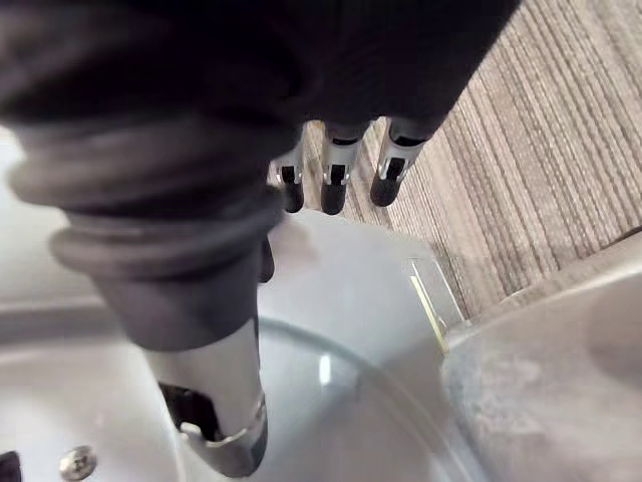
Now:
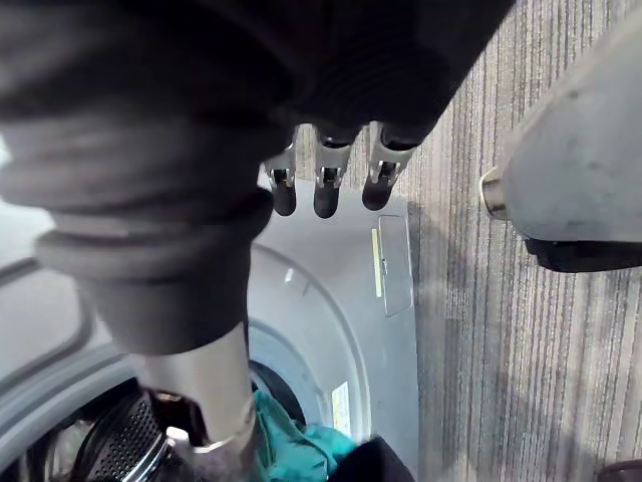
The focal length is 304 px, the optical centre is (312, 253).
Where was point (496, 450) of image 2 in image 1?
out of view
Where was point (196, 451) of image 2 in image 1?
on the gripper
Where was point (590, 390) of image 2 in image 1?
out of view
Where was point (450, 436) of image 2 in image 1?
out of view
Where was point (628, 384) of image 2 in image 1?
out of view
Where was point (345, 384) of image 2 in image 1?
out of view
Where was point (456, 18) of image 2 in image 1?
on the gripper
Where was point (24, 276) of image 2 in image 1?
out of view
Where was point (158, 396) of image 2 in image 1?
on the gripper
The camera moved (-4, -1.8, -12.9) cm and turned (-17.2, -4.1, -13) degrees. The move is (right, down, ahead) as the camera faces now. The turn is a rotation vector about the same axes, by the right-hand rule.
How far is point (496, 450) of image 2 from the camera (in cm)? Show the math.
Match in image 1: out of view, so can't triangulate
Depth ≈ 48.1 cm
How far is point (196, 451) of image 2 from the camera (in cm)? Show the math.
Match in image 1: it moves with the camera, so can't triangulate
Depth ≈ 7.7 cm
